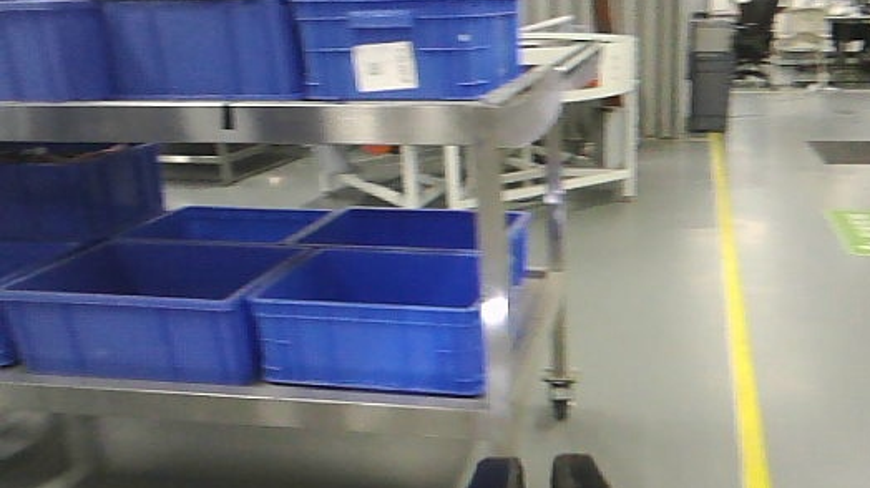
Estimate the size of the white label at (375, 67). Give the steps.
True size: about 10.9 cm
Endpoints: (353, 69), (416, 64)
Size in the image = sqrt((416 - 353)^2 + (69 - 64)^2) = 63 px
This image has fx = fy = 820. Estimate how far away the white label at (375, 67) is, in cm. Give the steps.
Depth = focal length * true size / size in the image = 820 * 10.9 / 63 = 141.9 cm
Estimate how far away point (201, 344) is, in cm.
146.1
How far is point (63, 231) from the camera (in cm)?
185.4
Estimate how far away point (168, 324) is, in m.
1.459
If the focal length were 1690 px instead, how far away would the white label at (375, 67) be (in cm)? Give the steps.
Depth = focal length * true size / size in the image = 1690 * 10.9 / 63 = 292.4 cm
